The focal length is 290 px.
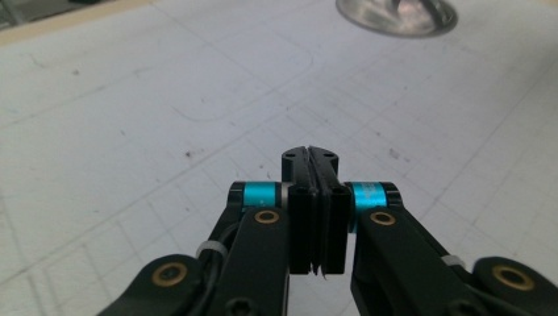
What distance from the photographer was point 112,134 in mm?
209

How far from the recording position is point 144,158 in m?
0.195

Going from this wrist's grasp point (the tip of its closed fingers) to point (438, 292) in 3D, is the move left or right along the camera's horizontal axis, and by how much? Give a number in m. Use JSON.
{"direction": "right", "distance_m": 0.017}

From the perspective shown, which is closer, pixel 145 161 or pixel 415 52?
pixel 145 161

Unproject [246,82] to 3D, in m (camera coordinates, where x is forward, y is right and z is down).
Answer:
(0.254, -0.027, -0.067)

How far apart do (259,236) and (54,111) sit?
0.791ft

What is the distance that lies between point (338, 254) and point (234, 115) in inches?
6.64

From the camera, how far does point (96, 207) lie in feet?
0.558

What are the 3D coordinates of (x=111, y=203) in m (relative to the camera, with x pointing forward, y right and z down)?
(0.172, -0.101, 0.028)

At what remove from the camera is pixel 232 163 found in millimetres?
195

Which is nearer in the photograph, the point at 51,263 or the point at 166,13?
the point at 51,263

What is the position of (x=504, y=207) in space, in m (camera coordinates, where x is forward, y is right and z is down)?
(0.180, 0.144, 0.032)

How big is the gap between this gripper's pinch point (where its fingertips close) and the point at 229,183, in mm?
84

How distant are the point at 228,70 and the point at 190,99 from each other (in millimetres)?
51

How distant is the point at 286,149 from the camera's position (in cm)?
20.5

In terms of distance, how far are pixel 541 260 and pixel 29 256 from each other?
0.280 meters

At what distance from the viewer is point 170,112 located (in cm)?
22.6

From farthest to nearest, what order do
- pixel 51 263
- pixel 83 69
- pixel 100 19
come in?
pixel 100 19 > pixel 83 69 > pixel 51 263

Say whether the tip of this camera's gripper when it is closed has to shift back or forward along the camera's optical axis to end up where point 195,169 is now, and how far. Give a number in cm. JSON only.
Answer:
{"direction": "forward", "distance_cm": 7.8}

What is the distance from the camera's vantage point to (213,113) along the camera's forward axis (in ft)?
0.740

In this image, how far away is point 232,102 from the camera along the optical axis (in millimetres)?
236

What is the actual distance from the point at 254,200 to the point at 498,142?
0.221 metres

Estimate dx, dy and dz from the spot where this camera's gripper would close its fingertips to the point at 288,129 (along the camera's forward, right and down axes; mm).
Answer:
(105, -2, -27)

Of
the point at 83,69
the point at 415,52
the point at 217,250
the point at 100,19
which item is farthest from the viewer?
the point at 100,19

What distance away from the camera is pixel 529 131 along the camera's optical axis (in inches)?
8.84

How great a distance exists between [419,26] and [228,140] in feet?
0.878
